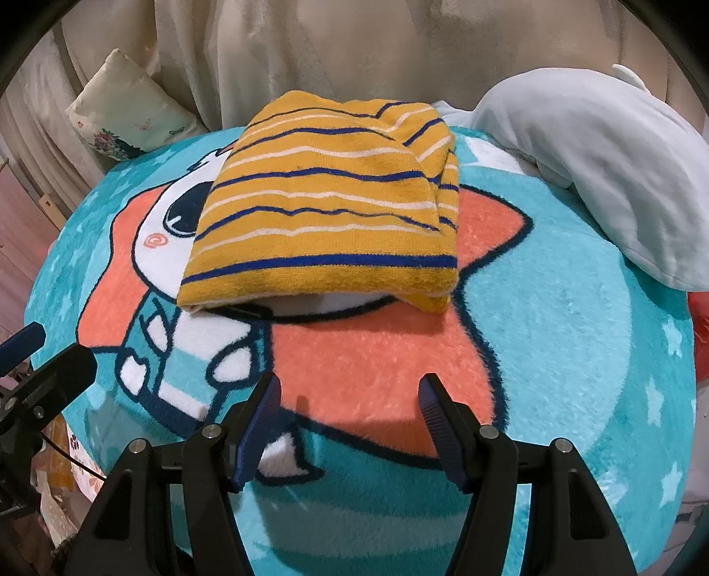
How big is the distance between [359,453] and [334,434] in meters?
0.018

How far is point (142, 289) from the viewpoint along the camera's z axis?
0.205m

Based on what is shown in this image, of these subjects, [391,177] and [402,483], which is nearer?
[402,483]

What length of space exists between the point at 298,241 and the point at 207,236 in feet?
0.289

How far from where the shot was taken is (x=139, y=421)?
146mm

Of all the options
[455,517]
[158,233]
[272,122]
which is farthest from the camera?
[158,233]

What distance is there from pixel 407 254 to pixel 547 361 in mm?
118

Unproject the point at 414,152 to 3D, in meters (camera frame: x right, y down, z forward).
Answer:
(0.045, -0.110, 0.171)

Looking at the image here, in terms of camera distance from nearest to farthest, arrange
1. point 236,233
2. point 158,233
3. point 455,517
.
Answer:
point 455,517, point 236,233, point 158,233

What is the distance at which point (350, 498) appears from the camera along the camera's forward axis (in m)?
0.121

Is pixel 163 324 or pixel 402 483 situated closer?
pixel 402 483

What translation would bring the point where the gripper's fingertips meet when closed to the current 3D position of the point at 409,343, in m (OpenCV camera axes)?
(0.033, -0.013, 0.031)

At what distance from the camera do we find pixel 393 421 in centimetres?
14.0

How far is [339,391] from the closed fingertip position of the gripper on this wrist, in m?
0.026

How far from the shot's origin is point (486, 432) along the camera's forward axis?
0.234ft

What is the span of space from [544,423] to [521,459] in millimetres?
90

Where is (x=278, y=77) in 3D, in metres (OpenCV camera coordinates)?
(-0.109, -0.335, 0.286)

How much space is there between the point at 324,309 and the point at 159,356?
0.449ft

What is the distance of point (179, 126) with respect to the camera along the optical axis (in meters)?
0.356

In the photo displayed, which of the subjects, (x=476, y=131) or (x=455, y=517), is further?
(x=476, y=131)

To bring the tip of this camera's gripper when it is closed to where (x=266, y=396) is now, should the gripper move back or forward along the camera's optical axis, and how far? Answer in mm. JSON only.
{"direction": "back", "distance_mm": 36}

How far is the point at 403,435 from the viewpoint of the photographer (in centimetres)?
13.5

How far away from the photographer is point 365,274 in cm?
12.0

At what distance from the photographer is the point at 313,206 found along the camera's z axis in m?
0.152

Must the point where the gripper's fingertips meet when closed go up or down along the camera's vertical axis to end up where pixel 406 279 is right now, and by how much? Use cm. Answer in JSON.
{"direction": "up", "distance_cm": 4.7}

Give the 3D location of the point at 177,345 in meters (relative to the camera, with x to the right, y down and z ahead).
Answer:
(-0.131, 0.030, 0.173)

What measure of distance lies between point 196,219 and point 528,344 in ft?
1.022
